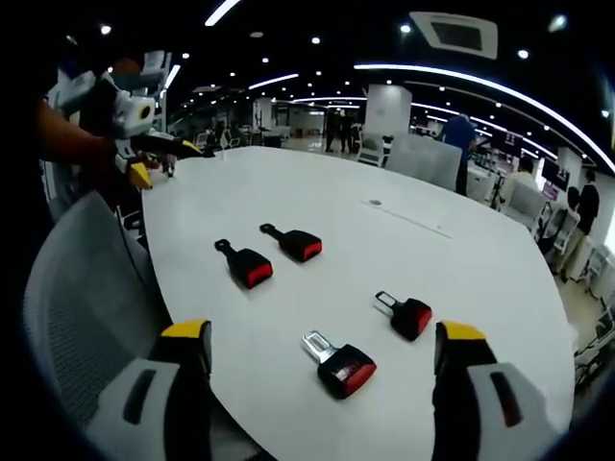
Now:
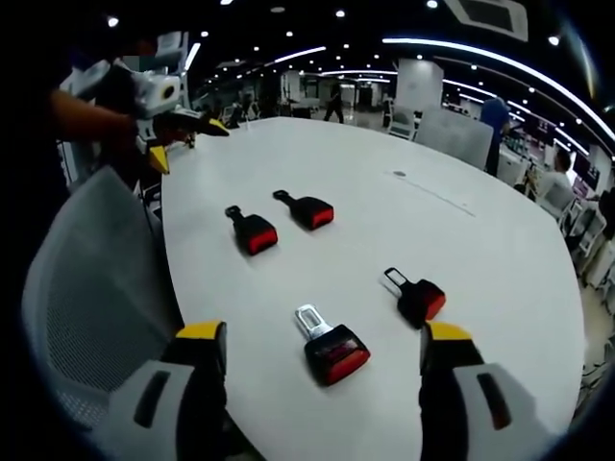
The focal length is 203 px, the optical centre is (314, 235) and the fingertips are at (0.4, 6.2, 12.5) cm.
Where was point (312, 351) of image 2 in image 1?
[326, 371]
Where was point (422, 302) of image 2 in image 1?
[412, 318]
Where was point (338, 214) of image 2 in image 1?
[324, 245]
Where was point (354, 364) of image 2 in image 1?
[364, 377]
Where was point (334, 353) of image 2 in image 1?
[347, 370]
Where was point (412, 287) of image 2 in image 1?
[402, 306]
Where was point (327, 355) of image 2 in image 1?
[340, 372]
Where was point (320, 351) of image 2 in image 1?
[333, 370]
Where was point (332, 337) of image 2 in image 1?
[341, 356]
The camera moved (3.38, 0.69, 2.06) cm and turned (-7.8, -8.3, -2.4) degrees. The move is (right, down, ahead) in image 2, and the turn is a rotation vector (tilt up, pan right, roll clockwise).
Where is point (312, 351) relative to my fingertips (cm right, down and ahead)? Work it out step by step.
Match in image 1: (326, 371)
Lens distortion: significant, but it mostly cancels in the depth
With the camera's turn undone = (326, 371) rotated by (7.8, 8.3, 2.4) degrees = (349, 337)
Shift in x = 349 - 312 = 37 px
Pixels from centre = 349 - 314 = 35 px
Depth = (focal length * move right - pixels from centre * move ahead) / shift = (203 * 3.38 - 35 * 2.06) / 37 = (686.14 - 72.1) / 37 = 614.04 / 37 = 16.6 cm
Right of the camera ~ -0.2 cm
Down from the camera ~ 10.8 cm
From the fingertips = (right, down, depth) - fingertips = (-0.2, 10.8, 16.6) - (0.4, 6.2, 12.5) = (-0.6, 4.6, 4.1) cm
Is that point where the fingertips would close? no
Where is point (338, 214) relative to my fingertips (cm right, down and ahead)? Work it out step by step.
Match in image 1: (324, 245)
Lens distortion: small
With the camera's turn undone = (324, 245) rotated by (7.8, 8.3, 2.4) degrees = (354, 218)
Shift in x = 354 - 338 = 16 px
Pixels from centre = 354 - 314 = 40 px
Depth = (focal length * move right - pixels from centre * move ahead) / shift = (203 * 3.38 - 40 * 2.06) / 16 = (686.14 - 82.4) / 16 = 603.74 / 16 = 37.7 cm
Right of the camera = (x - centre x) * depth / focal length = (338 - 314) * 37.7 / 203 = 4.5 cm
Down from the camera = (y - centre y) * depth / focal length = (214 - 235) * 37.7 / 203 = -3.9 cm
From the fingertips = (right, down, depth) - fingertips = (4.5, -3.9, 37.7) - (0.4, 6.2, 12.5) = (4.1, -10.1, 25.2) cm
Is that point where the fingertips would close? no
